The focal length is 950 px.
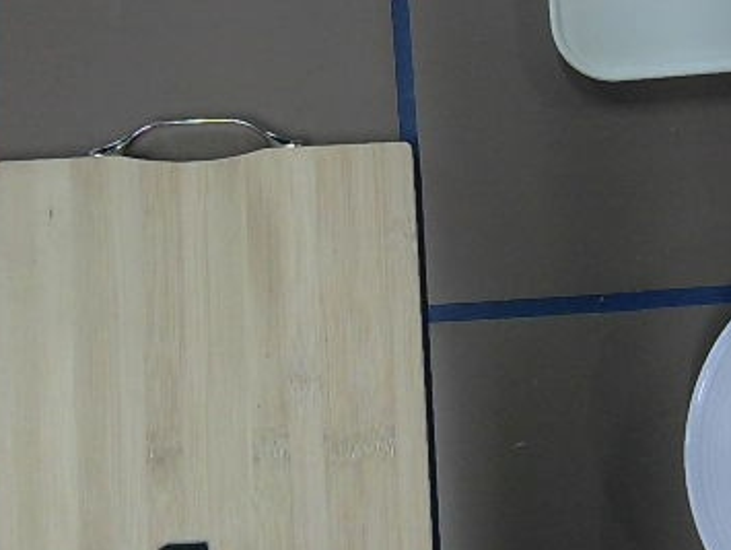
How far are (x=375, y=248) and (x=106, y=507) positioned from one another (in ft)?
0.68

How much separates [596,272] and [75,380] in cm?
29.8

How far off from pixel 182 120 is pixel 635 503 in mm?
333

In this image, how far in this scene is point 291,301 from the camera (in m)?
0.54

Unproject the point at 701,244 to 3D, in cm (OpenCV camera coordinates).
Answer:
(18.8, -1.7, 52.6)

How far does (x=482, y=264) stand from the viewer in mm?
535

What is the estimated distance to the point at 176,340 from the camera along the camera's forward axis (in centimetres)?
54.1

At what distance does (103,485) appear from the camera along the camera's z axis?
21.40 inches

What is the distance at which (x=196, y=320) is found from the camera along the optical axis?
1.774 feet

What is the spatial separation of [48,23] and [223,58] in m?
0.10

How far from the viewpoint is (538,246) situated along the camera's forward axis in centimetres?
53.3

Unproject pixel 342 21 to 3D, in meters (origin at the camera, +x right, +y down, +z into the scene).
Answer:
(-0.013, -0.145, 0.541)

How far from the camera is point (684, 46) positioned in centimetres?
52.3

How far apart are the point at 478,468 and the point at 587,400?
0.07 metres

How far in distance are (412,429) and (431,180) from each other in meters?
0.14

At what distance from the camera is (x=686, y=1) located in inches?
20.60

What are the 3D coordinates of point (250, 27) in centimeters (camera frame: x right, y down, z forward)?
(-6.6, -14.2, 54.5)

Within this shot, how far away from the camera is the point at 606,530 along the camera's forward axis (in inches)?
20.85
